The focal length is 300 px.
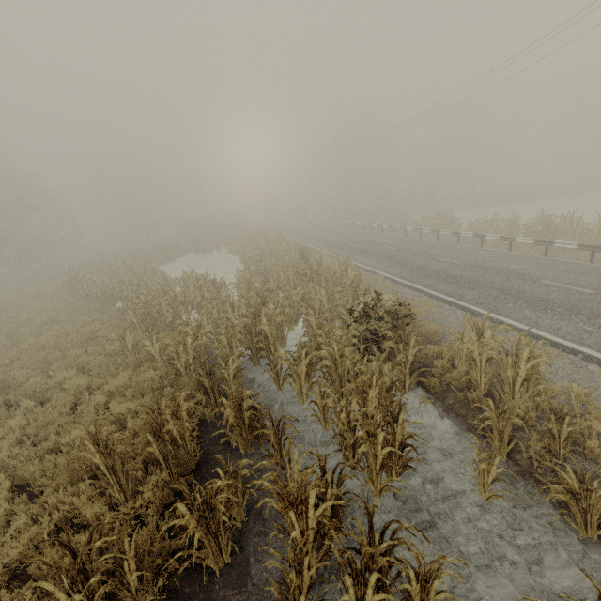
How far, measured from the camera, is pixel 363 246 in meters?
23.3

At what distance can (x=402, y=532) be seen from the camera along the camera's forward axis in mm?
4574

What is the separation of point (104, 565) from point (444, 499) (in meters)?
4.85

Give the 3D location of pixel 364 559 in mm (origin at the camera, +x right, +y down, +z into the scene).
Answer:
(610, 2453, 2850)

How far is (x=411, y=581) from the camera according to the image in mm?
3170

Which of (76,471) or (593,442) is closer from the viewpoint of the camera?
(593,442)

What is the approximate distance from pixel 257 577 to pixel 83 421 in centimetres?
538

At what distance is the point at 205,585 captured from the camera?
13.8 ft

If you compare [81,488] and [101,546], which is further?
[81,488]

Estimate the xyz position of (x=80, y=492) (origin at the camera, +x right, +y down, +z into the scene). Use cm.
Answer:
(-410, 357, 559)

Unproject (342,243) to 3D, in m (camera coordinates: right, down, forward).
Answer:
(3.60, -4.90, 25.92)

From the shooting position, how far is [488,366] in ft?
21.2

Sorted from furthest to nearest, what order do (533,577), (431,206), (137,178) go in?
(137,178) → (431,206) → (533,577)

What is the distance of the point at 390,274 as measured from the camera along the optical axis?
15.7 meters

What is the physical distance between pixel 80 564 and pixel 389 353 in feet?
25.8

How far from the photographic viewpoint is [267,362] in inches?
388

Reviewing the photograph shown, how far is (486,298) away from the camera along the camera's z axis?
11062 millimetres

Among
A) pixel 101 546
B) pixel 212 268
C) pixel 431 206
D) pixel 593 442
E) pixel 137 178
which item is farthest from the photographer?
pixel 137 178

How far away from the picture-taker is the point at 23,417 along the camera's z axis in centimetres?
723

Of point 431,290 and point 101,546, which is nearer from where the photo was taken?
point 101,546

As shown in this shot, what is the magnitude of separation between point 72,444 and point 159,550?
3879 mm

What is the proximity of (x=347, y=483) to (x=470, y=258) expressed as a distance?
1453 cm
